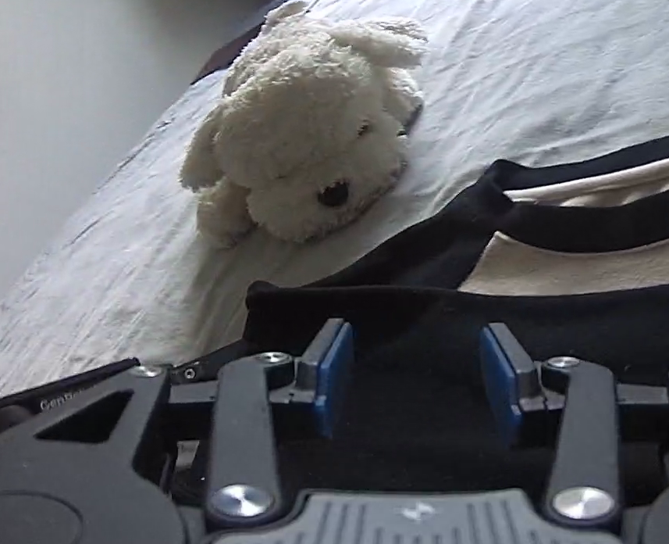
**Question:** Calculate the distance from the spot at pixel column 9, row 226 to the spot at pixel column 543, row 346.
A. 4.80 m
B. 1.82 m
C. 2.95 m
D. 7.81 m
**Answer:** B. 1.82 m

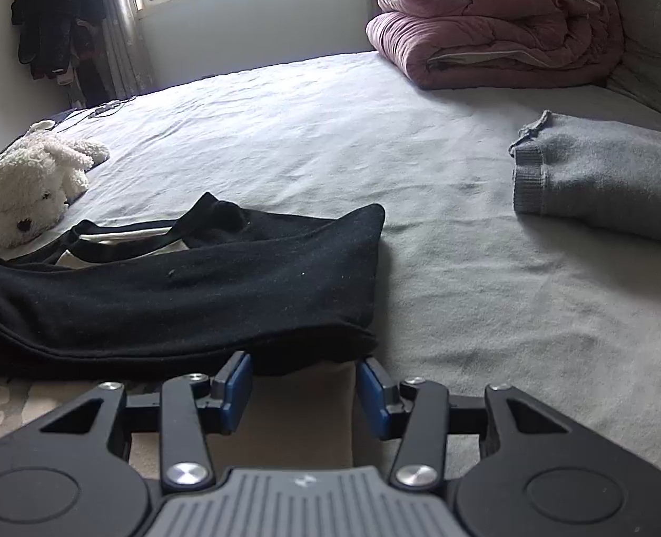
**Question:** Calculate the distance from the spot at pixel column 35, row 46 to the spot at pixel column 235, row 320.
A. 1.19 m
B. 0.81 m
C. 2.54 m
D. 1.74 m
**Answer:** C. 2.54 m

